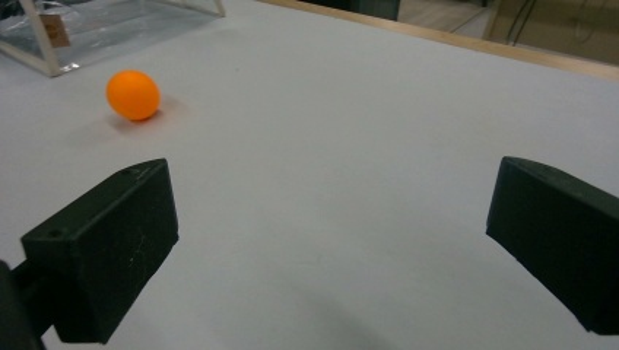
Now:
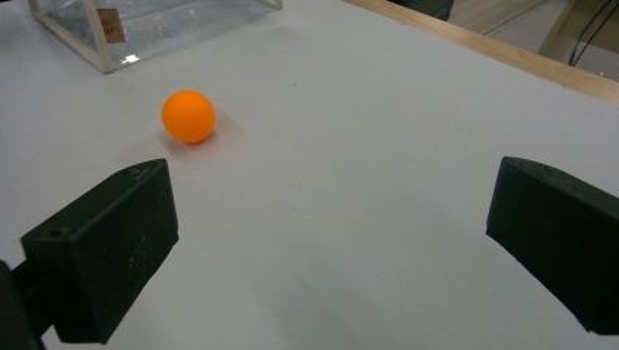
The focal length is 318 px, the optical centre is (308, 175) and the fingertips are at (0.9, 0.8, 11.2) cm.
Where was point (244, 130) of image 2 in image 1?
[191, 109]
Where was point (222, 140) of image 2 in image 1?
[169, 118]
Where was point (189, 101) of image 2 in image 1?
[132, 79]
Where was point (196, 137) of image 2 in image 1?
[141, 114]
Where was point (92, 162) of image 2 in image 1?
[39, 146]
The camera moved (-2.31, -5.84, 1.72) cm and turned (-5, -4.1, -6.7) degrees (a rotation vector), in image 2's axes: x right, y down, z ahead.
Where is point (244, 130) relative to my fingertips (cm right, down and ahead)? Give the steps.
Same point in image 1: (191, 109)
Lens distortion: small
Without the rotation = (191, 109) rotated by (5, 4.1, 6.7) degrees = (224, 69)
Shift in y = 69 − 130 = -61 px
Pixels from centre = 69 − 175 = -106 px
Depth = (focal length × move down − pixels from centre × move ahead) ÷ shift = (318 × (-5.84) − (-106) × 1.72) ÷ (-61) = (-1857.12 − (-182.32)) ÷ (-61) = -1674.8 ÷ (-61) = 27.5 cm
Right of the camera = (x − centre x) × depth ÷ focal length = (244 − 308) × 27.5 ÷ 318 = -5.5 cm
Down from the camera = (y − centre y) × depth ÷ focal length = (130 − 175) × 27.5 ÷ 318 = -3.9 cm
Offset = (right, down, depth) − fingertips = (-5.5, -3.9, 27.5) − (0.9, 0.8, 11.2) = (-6.4, -4.7, 16.3) cm
Between the fingers? no
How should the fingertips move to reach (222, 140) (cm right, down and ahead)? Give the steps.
Same point in image 1: (169, 118)
Lens distortion: small
Without the rotation = (169, 118) rotated by (5, 4.1, 6.7) degrees = (202, 76)
Shift in y = 76 − 140 = -64 px
Pixels from centre = 76 − 175 = -99 px
Depth = (focal length × move down − pixels from centre × move ahead) ÷ shift = (318 × (-5.84) − (-99) × 1.72) ÷ (-64) = (-1857.12 − (-170.28)) ÷ (-64) = -1686.84 ÷ (-64) = 26.4 cm
Right of the camera = (x − centre x) × depth ÷ focal length = (222 − 308) × 26.4 ÷ 318 = -7.1 cm
Down from the camera = (y − centre y) × depth ÷ focal length = (140 − 175) × 26.4 ÷ 318 = -2.9 cm
Offset = (right, down, depth) − fingertips = (-7.1, -2.9, 26.4) − (0.9, 0.8, 11.2) = (-8.0, -3.7, 15.2) cm
Between the fingers? no
